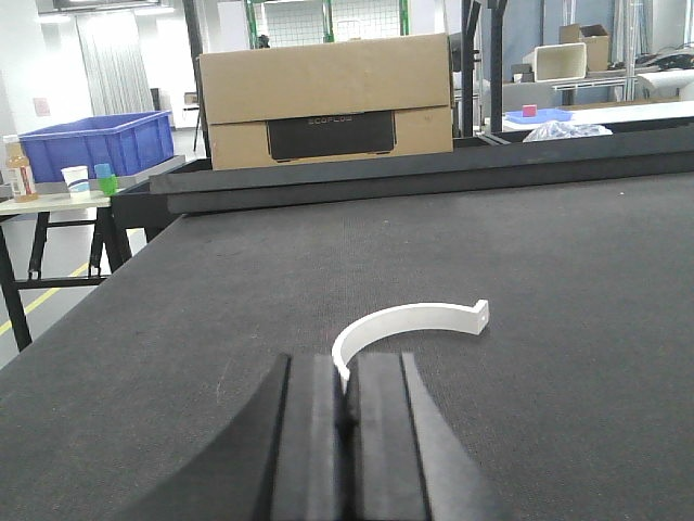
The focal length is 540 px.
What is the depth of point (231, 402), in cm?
42.3
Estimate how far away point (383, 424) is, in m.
0.087
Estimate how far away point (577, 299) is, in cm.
53.8
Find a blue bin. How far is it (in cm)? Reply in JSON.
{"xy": [91, 140], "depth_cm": 161.3}
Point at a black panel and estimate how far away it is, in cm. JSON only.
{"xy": [328, 136], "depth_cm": 102.8}
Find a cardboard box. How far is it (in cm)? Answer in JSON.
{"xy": [325, 75], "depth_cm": 99.9}
